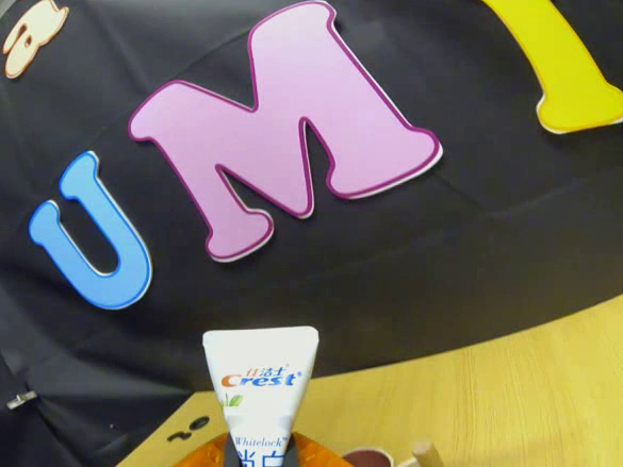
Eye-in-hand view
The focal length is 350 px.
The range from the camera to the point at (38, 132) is 504 mm.
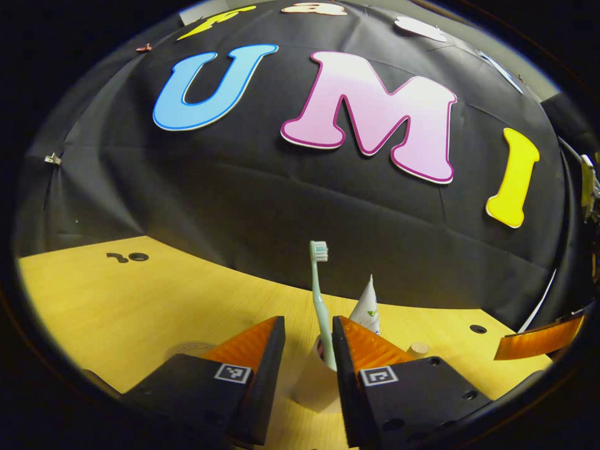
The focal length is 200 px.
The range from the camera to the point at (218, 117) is 346 mm.
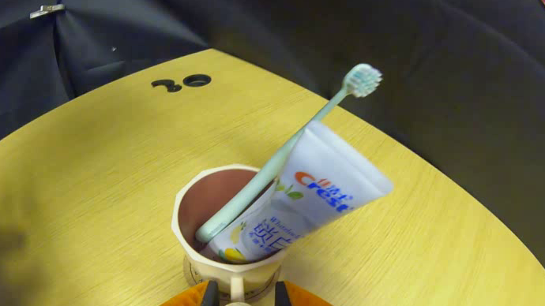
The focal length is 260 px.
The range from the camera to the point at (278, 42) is 413 mm.
